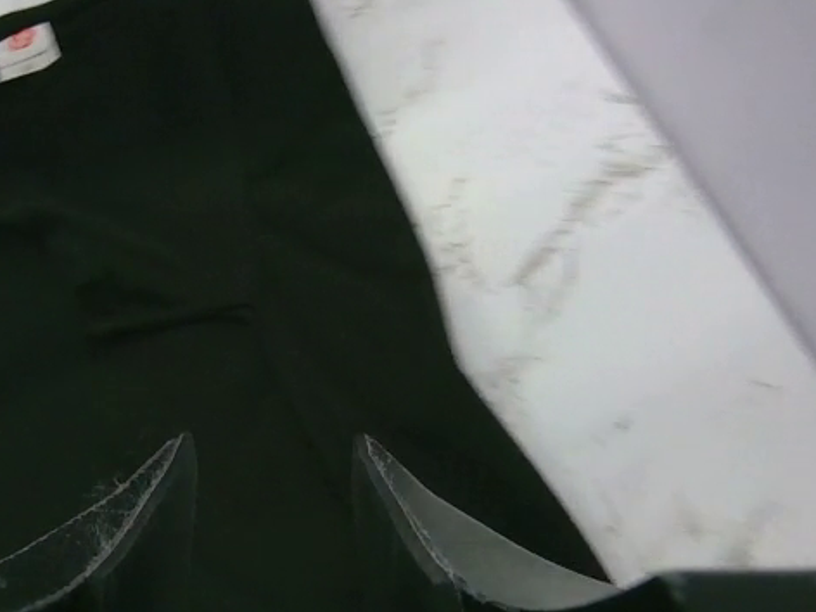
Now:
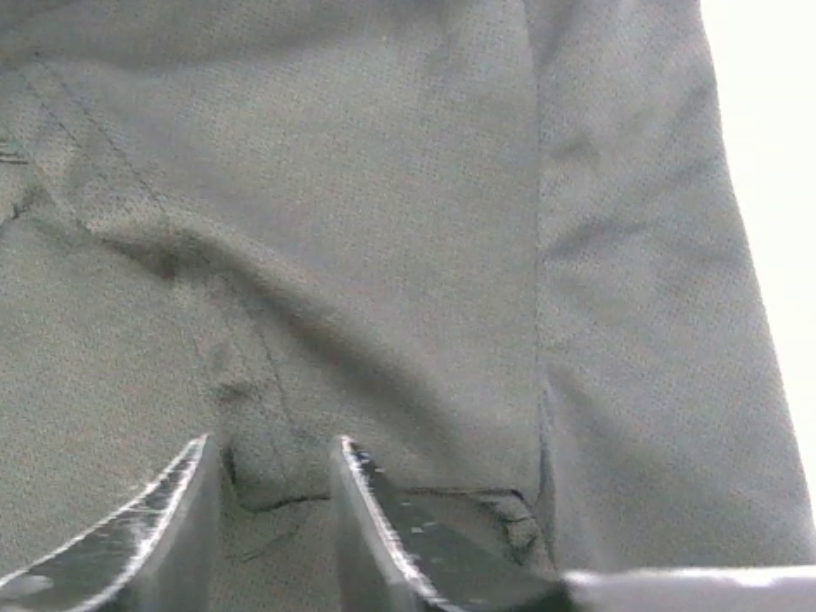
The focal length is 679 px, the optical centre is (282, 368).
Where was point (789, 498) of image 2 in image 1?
[423, 278]
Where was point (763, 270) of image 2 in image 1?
[387, 157]
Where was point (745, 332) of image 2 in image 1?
[381, 193]
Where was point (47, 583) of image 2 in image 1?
on the gripper
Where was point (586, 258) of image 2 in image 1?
[275, 175]
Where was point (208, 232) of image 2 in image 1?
[60, 210]
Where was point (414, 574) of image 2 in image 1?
on the gripper
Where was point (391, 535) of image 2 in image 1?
on the gripper
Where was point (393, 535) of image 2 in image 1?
on the gripper
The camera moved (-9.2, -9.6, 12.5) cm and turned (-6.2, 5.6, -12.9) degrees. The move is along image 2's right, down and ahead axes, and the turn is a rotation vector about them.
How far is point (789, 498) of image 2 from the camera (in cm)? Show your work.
Same point in image 1: (423, 278)
Lens distortion: small
Corrected for the turn = (423, 278) rotated by (6.2, -5.6, 12.9) degrees = (382, 231)
Parallax in x = 382 − 789 = -407 px
Pixels from centre = 382 − 282 = 100 px
Depth = (focal length × move right − pixels from centre × move ahead) ÷ parallax = (679 × (-9.2) − 100 × 12.5) ÷ (-407) = (-6246.8 − 1250) ÷ (-407) = -7496.8 ÷ (-407) = 18.4 cm
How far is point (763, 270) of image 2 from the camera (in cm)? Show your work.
Same point in image 1: (387, 157)
Lens distortion: small
Corrected for the turn = (387, 157) rotated by (6.2, -5.6, 12.9) degrees = (377, 100)
Parallax in x = 377 − 763 = -386 px
Pixels from centre = 377 − 282 = 95 px
Depth = (focal length × move right − pixels from centre × move ahead) ÷ parallax = (679 × (-9.2) − 95 × 12.5) ÷ (-386) = (-6246.8 − 1187.5) ÷ (-386) = -7434.3 ÷ (-386) = 19.3 cm
